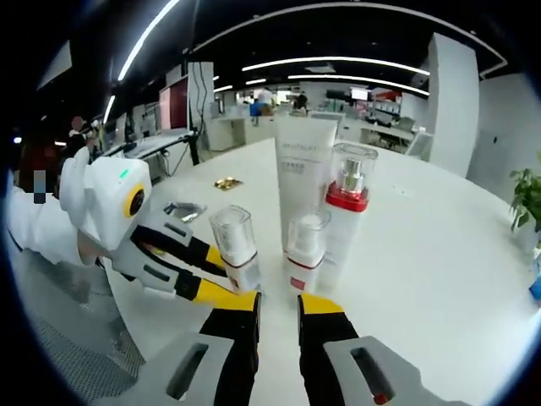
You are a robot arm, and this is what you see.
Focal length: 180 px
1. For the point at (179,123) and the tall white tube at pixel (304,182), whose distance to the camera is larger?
point at (179,123)
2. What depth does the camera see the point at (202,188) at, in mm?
459
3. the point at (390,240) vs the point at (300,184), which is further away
point at (390,240)
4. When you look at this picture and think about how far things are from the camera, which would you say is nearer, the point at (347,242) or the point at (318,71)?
point at (347,242)
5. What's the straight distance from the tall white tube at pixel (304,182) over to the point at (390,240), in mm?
219
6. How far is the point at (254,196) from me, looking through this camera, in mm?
409
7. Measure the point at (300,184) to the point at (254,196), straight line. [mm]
257
